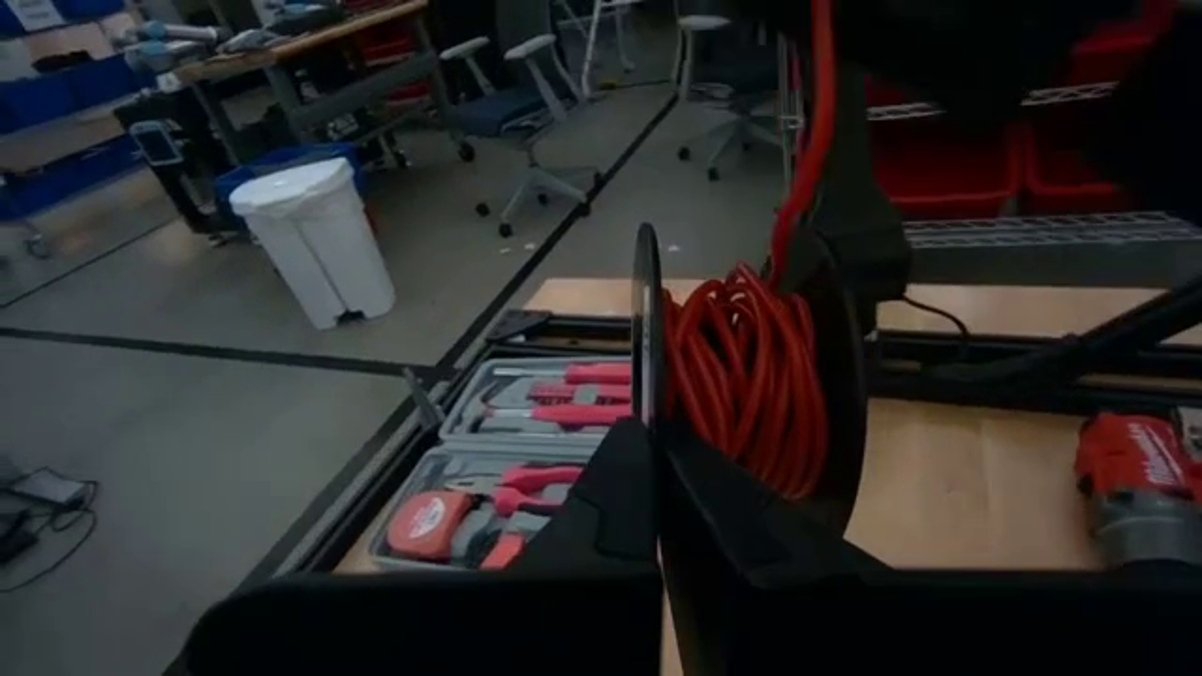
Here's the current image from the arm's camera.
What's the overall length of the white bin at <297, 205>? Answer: 63.4cm, roughly.
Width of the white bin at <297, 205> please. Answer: About 39.2cm across.
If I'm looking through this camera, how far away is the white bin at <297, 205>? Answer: Maybe 222.7cm.
